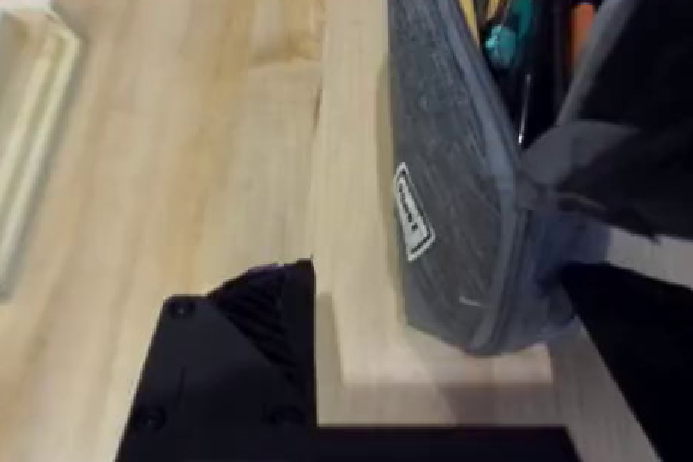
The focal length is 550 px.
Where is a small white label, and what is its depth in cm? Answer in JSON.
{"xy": [415, 227], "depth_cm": 22.9}
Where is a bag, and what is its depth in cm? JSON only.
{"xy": [668, 157], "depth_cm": 11.3}
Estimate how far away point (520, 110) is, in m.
0.25
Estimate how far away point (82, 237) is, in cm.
31.1
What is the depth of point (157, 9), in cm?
36.5
